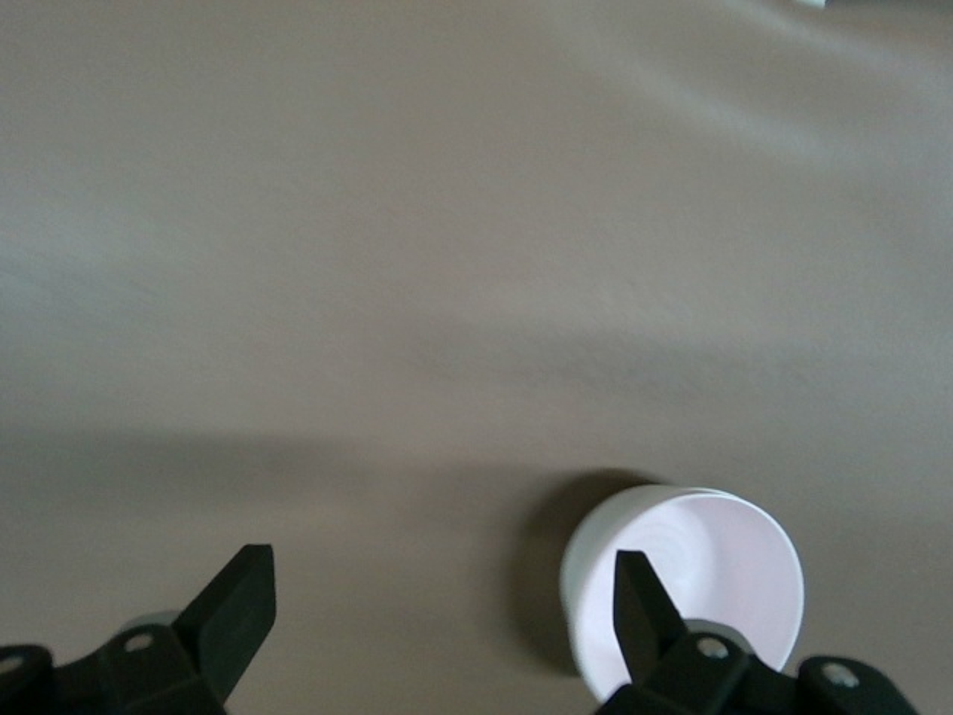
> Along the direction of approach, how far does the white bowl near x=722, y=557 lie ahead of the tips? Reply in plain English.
The white bowl: 12.9 centimeters.
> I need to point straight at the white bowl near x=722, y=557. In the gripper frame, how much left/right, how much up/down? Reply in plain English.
It's 13.5 centimeters right and 4.9 centimeters down.
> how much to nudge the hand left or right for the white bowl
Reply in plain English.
Something like 13.5 centimeters right.
